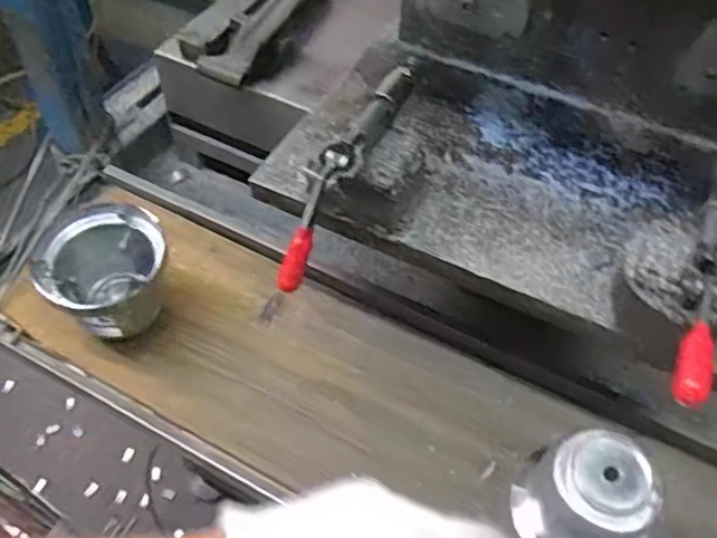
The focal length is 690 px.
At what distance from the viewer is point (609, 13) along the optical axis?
1.590 ft

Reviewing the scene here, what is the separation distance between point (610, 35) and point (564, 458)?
0.297 meters

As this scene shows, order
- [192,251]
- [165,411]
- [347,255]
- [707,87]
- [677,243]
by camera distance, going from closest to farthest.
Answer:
[677,243] < [707,87] < [165,411] < [192,251] < [347,255]

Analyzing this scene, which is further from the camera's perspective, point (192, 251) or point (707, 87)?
point (192, 251)

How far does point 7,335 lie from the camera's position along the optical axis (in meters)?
0.529

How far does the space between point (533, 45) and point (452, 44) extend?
0.064 metres

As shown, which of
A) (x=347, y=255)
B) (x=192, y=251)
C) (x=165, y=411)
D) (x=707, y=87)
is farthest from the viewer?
(x=347, y=255)

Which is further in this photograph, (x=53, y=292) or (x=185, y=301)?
(x=185, y=301)

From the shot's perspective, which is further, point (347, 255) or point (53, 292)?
point (347, 255)

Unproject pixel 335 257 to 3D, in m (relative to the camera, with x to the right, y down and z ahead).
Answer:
(-0.022, -0.011, 0.671)

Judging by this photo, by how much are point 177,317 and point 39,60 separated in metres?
0.230

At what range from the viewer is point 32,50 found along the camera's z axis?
544mm

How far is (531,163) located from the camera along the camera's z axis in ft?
1.625

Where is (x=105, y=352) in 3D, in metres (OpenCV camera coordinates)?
(-0.196, 0.065, 0.537)

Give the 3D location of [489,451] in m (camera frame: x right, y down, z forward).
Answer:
(0.094, 0.131, 0.496)

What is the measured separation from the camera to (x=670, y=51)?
0.500 meters

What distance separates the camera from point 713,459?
476 millimetres

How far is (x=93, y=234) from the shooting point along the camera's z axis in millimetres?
510

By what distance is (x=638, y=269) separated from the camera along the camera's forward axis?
384 mm

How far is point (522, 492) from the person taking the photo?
1.524 feet

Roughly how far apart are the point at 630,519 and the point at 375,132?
10.67 inches

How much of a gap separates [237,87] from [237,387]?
261 millimetres

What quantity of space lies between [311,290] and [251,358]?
7.2 cm
